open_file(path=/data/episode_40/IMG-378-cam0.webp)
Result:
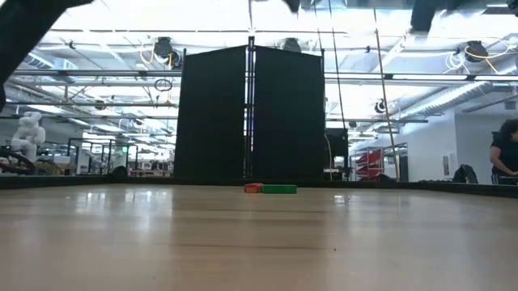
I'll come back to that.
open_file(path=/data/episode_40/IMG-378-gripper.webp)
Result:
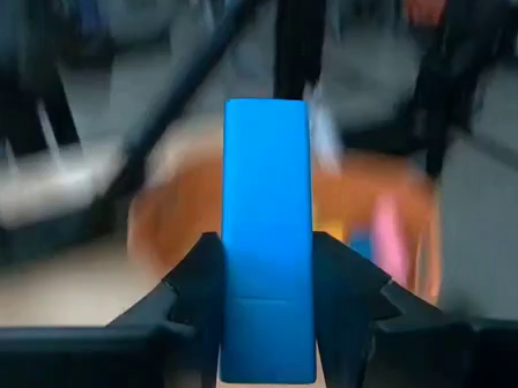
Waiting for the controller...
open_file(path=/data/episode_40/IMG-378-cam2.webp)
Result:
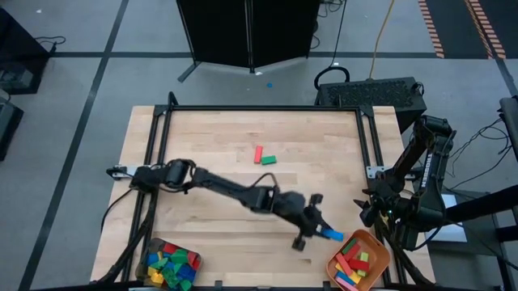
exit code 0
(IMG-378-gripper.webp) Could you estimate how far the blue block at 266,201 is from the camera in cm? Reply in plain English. The distance from the camera to the blue block at 266,201 is 10 cm.
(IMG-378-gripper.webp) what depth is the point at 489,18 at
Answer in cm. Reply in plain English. The camera's distance to the point at 489,18 comes out to 45 cm.
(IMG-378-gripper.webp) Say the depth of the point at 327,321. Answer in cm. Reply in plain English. The point at 327,321 lies at roughly 8 cm from the camera.
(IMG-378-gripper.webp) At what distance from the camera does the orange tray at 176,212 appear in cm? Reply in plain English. The camera is separated from the orange tray at 176,212 by 32 cm.
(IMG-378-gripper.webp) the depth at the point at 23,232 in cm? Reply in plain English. The picture puts the point at 23,232 at a depth of 32 cm.
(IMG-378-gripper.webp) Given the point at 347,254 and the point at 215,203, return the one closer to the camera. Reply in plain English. In the comparison between the point at 347,254 and the point at 215,203, the closer to the camera is the point at 347,254.
